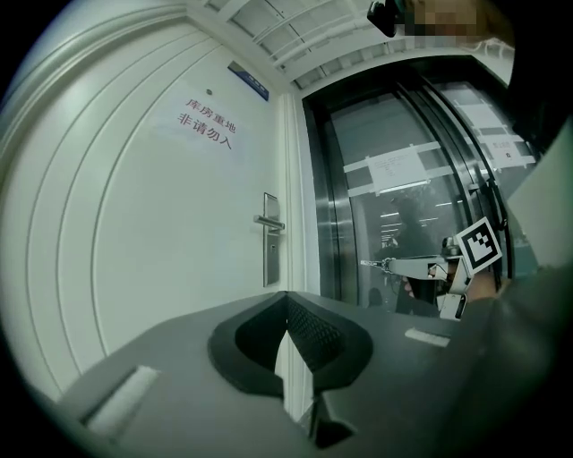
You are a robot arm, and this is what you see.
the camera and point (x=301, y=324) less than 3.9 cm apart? Nope
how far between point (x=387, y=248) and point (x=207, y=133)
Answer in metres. Approx. 0.948 m
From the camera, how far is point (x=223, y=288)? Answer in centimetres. Approx. 31.2 cm
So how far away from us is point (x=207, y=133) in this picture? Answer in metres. Approx. 0.321 m
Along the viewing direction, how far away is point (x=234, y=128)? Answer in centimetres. Approx. 40.5 cm
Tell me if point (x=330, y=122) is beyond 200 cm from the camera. Nope
